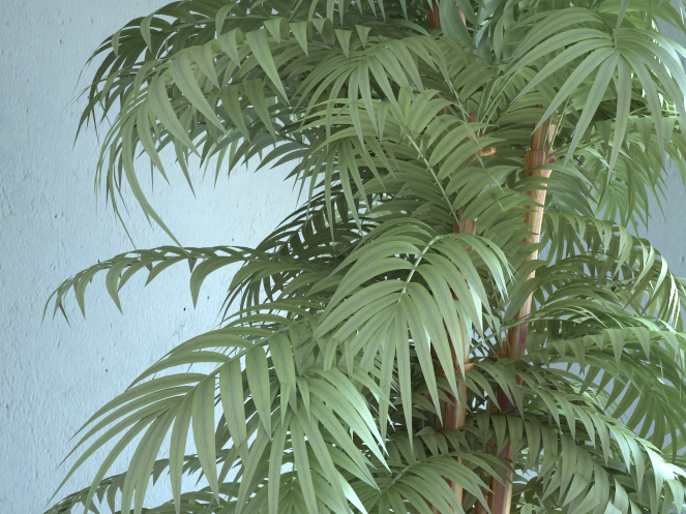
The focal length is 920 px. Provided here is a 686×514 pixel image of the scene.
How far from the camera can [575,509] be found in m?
0.87

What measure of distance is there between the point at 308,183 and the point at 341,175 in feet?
4.35

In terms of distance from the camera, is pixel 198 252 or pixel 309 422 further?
pixel 198 252

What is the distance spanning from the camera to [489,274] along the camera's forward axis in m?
1.05

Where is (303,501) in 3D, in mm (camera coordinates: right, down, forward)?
(-31, 190, 707)

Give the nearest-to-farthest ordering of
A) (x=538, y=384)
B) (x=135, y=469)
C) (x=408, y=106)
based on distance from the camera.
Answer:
(x=135, y=469)
(x=408, y=106)
(x=538, y=384)

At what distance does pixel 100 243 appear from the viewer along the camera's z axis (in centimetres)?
194

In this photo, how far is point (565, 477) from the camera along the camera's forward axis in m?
0.90

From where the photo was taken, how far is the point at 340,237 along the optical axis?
1.17m

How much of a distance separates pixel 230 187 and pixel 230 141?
0.89 metres

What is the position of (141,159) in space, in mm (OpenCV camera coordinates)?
(-429, -206, 1993)

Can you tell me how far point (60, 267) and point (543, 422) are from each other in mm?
1200

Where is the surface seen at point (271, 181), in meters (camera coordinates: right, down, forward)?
(-0.17, -0.18, 2.17)

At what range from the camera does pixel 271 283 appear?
7.08 ft

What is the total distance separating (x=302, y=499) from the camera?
27.9 inches

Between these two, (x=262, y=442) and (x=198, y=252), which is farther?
(x=198, y=252)

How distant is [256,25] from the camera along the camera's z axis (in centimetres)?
109

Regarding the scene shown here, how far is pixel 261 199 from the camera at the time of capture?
2150 mm

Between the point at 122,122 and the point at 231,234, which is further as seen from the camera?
the point at 231,234

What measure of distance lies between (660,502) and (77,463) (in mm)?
570

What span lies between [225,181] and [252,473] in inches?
57.5

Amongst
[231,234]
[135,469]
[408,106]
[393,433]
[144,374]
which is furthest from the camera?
[231,234]

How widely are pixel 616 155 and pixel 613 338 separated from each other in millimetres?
299
